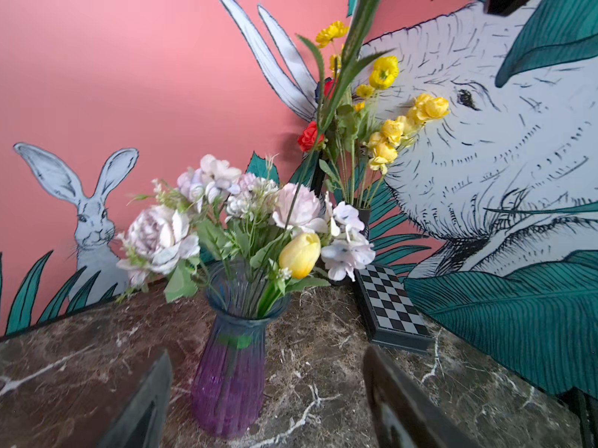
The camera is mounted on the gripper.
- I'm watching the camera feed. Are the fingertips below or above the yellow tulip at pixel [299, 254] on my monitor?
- below
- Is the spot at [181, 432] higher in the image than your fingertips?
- no
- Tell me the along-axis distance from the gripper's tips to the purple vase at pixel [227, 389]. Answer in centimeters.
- about 12.4 cm
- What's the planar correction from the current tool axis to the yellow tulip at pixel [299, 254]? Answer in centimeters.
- right: 3.1 cm / down: 4.2 cm
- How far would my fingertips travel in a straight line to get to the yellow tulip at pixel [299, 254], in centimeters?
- about 13.6 cm
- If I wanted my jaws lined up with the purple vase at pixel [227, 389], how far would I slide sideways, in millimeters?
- left: 46 mm
